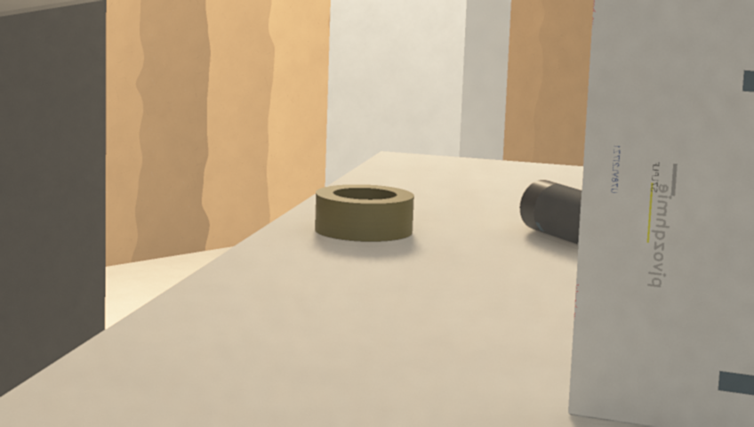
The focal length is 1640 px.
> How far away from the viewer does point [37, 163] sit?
around 72.0 inches
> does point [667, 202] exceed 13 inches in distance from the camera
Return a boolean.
true
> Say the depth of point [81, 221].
around 77.2 inches
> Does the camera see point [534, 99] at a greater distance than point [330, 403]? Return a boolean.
true
